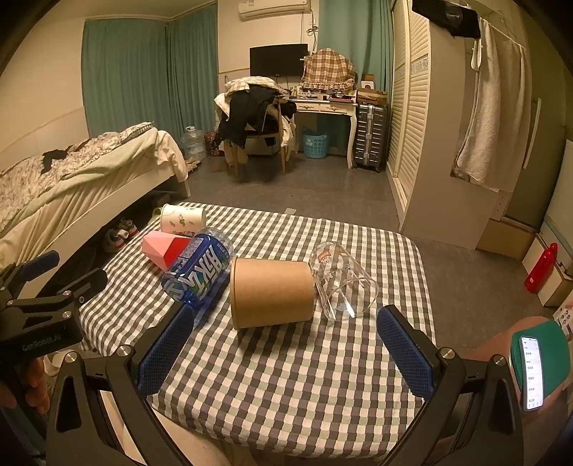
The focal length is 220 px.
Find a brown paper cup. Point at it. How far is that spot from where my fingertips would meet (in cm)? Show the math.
Where the fingertips would meet: pixel (288, 301), depth ~ 12.9 cm
Brown paper cup: pixel (269, 291), depth ~ 22.2 cm
Ahead = object depth - fingertip depth = 22.2 - 12.9 = 9.3 cm
Right of the fingertips ~ -1.8 cm
Down from the fingertips ~ 1.6 cm
Total distance = sqrt(ahead**2 + right**2 + down**2) = sqrt(9.3**2 + (-1.8)**2 + 1.6**2) = 9.6 cm
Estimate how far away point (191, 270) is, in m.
0.255
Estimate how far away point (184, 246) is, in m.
0.314
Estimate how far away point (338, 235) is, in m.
0.413
